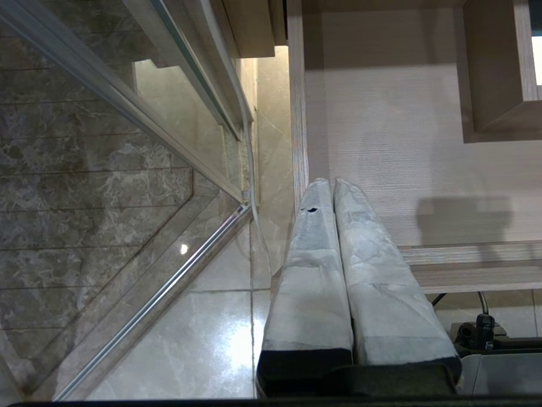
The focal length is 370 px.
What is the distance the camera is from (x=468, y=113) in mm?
527

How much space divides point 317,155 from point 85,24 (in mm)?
359

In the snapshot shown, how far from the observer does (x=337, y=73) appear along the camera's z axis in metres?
0.551

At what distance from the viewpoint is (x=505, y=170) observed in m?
0.514

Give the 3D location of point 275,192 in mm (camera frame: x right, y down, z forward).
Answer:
(12, -24, 811)

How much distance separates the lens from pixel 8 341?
31.16 inches

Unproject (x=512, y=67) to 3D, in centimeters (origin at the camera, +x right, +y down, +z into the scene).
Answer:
(29.0, -16.3, 41.9)

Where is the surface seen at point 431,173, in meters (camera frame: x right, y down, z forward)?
(0.235, -0.043, 0.522)

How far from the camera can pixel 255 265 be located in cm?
79.0

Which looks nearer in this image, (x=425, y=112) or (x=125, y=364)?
(x=425, y=112)

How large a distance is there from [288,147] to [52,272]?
565 mm

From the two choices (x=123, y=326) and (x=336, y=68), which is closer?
(x=336, y=68)

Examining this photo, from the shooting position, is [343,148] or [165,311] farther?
[165,311]

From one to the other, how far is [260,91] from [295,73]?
17.27 inches

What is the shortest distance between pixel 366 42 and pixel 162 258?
56.9 cm

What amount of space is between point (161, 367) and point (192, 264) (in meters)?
0.221

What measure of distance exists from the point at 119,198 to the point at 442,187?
0.643 metres

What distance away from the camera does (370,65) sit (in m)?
0.548

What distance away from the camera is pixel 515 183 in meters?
0.510

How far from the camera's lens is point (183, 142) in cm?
38.8

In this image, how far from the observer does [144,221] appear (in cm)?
80.2
